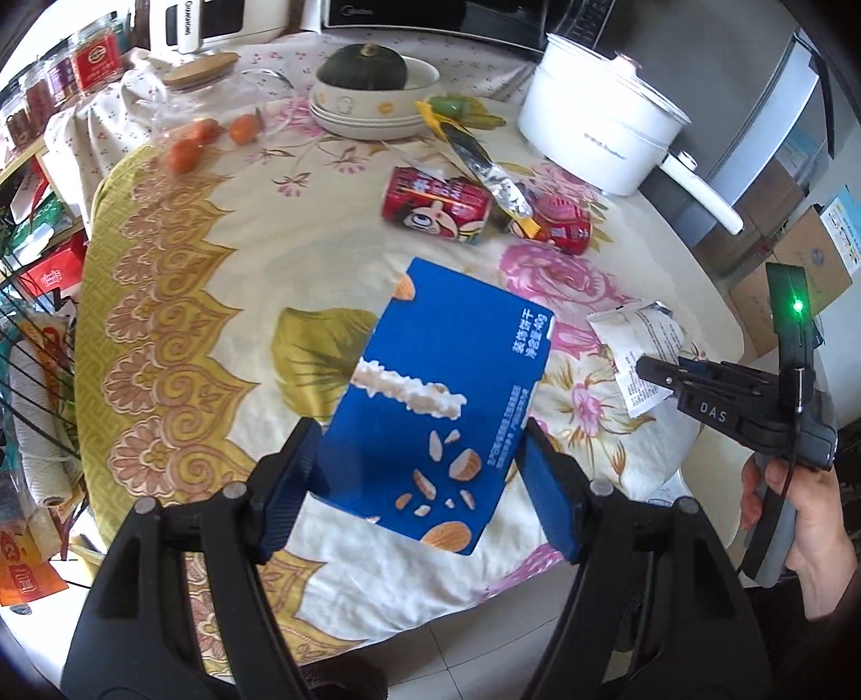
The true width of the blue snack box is 56 mm.
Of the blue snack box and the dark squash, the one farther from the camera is the dark squash.
